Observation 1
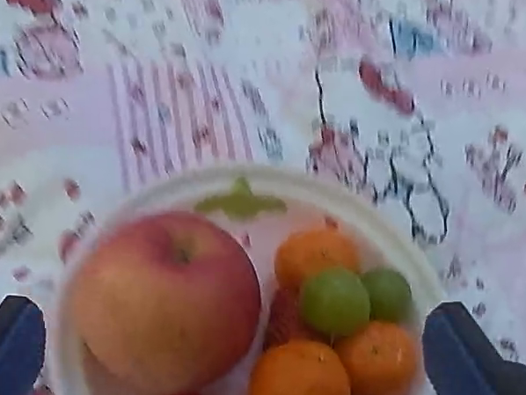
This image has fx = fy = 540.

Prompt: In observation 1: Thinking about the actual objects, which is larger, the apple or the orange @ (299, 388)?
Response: apple

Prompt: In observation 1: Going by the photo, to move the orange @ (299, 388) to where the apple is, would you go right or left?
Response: left

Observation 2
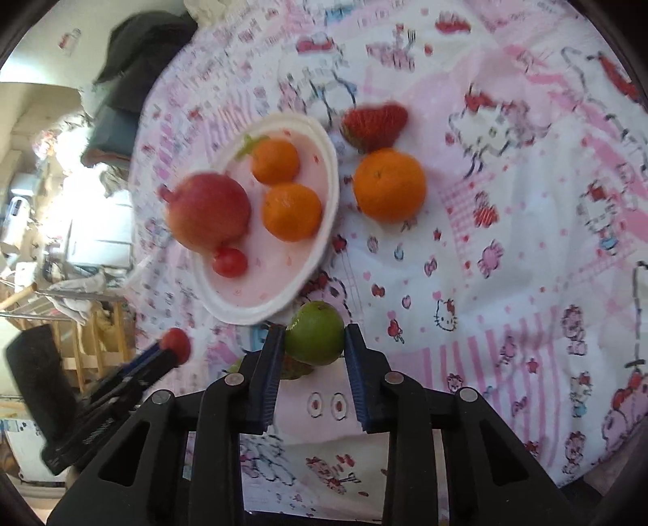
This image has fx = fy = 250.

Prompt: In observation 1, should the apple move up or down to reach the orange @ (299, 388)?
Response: down

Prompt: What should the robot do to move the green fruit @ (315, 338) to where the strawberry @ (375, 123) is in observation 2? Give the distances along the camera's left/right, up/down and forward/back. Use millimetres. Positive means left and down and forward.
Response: [-37, -120, 26]

